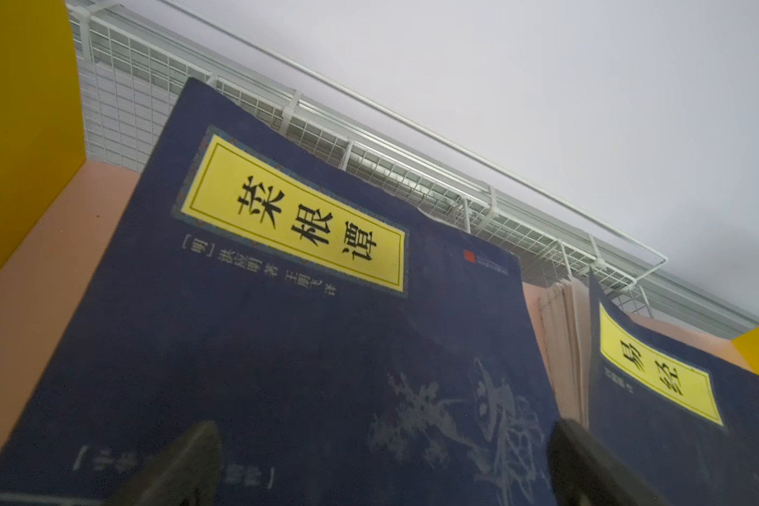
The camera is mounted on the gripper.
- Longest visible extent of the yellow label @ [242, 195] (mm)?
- Somewhere around 92 millimeters.
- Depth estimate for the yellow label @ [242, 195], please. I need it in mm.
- It's 139 millimeters away.
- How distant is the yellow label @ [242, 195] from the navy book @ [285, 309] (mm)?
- About 45 millimeters, straight-line.
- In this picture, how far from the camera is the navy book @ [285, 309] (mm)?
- I'd estimate 129 millimeters.
